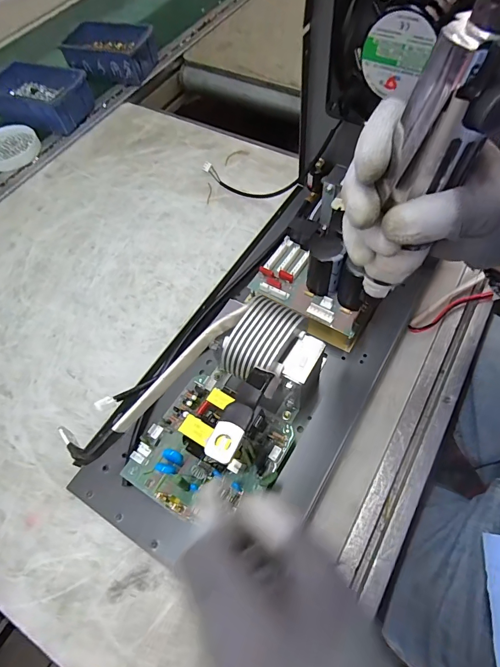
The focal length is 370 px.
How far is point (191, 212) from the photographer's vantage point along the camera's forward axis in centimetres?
50.8

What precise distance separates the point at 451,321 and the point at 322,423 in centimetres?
17.7

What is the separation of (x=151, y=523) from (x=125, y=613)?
6.7 centimetres

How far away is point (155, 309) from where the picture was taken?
433 millimetres

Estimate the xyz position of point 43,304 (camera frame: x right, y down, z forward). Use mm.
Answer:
(-243, -33, 450)

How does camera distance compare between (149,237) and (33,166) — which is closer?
(149,237)

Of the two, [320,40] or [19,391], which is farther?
[19,391]

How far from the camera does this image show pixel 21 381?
0.40 meters

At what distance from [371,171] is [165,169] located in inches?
17.66

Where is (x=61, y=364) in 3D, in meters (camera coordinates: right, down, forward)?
(-0.202, 0.034, 0.407)

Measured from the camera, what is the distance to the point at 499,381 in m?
0.45

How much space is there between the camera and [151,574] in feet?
0.99

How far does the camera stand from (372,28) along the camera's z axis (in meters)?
0.29

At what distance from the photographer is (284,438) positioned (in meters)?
0.32

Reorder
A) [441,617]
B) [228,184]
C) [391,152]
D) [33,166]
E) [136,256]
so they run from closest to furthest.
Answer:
[391,152]
[441,617]
[136,256]
[228,184]
[33,166]

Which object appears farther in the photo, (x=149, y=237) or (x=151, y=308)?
(x=149, y=237)

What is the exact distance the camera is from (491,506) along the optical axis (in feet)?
1.23

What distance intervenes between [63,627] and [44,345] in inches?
10.52

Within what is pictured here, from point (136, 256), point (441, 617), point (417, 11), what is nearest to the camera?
point (417, 11)

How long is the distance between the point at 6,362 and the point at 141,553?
0.842 ft

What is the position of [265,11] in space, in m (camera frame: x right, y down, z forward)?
(0.033, -0.653, 0.776)

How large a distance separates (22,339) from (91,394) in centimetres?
11.6

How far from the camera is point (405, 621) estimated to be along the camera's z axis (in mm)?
375
